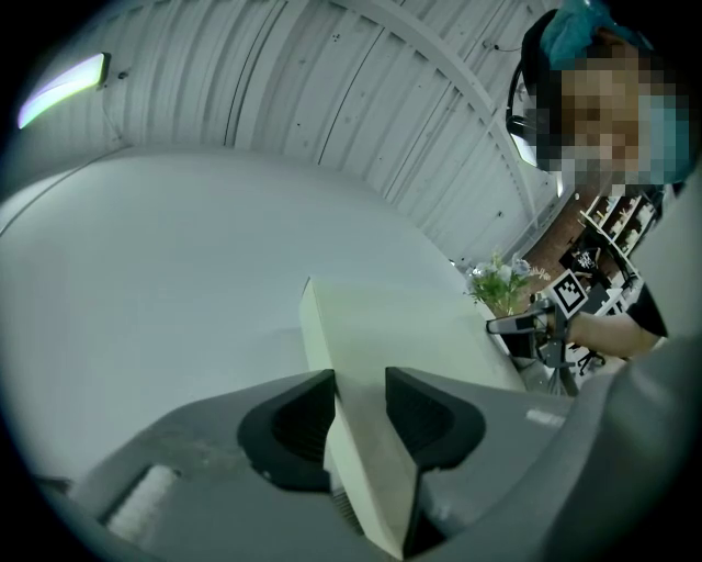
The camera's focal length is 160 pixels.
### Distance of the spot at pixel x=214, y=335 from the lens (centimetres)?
It's roughly 15.2 cm from the lens.

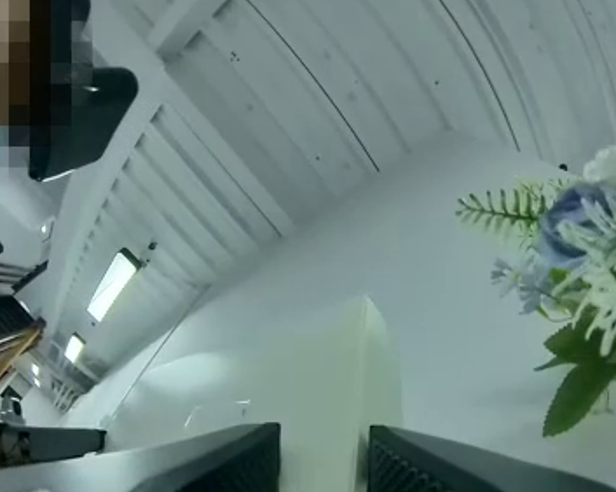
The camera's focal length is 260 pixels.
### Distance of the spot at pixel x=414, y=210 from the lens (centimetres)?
It's roughly 68.9 cm from the lens.

